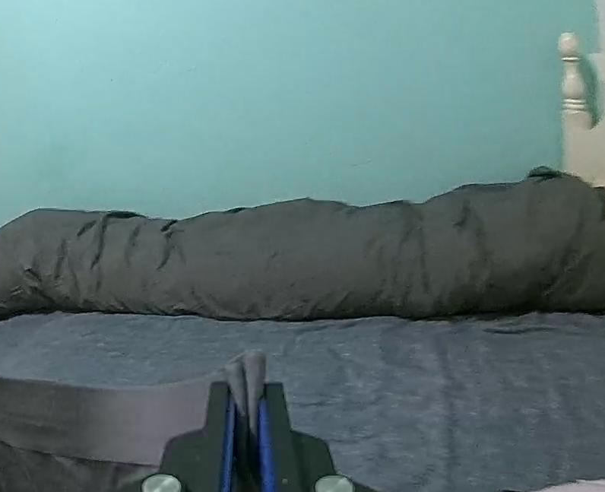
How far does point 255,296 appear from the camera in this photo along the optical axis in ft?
3.371

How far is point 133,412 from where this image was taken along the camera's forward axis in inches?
5.38

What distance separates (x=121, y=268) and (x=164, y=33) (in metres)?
0.681

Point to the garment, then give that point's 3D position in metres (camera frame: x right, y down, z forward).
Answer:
[93,411], at (-0.070, 0.056, 0.141)

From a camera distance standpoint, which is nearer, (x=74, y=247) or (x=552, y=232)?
(x=552, y=232)

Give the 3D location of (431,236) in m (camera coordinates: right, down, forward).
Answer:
(0.274, -0.023, 0.966)

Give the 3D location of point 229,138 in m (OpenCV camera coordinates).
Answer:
(-0.202, -0.304, 1.286)

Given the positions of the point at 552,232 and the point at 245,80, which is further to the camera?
the point at 245,80

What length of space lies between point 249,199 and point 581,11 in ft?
3.628

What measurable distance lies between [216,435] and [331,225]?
1.012 meters

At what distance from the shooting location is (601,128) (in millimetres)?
897

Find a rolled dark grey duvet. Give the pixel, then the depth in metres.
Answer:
(291,258), 1.041 metres

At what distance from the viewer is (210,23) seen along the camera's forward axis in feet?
3.858

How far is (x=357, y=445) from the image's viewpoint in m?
0.660

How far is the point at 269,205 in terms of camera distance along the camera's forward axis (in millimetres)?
1261

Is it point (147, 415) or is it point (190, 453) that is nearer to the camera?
point (190, 453)

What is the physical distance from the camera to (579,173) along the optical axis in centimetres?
106.3

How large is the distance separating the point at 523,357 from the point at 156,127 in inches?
44.64

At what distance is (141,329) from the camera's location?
1030 millimetres
